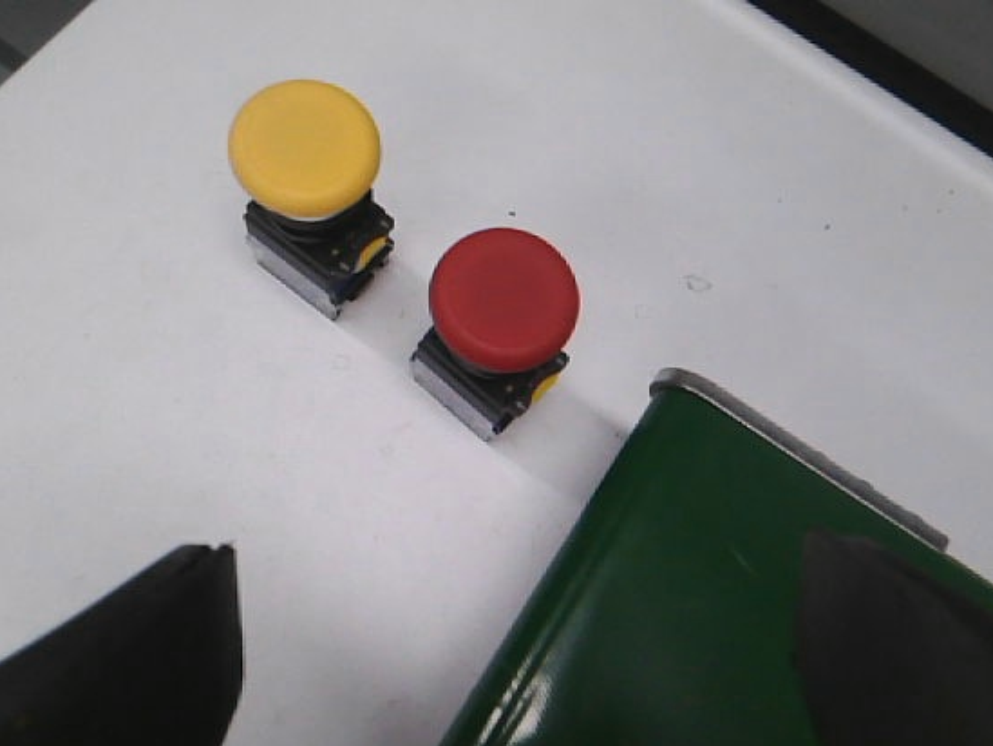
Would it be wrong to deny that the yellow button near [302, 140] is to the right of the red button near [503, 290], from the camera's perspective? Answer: No.
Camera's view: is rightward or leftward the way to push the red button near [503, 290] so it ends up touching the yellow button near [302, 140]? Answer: Leftward.
